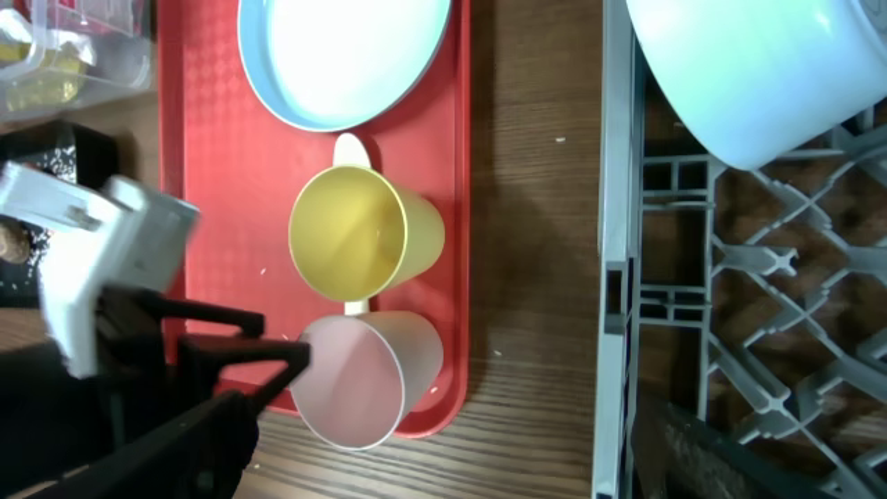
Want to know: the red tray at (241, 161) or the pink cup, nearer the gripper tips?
pink cup
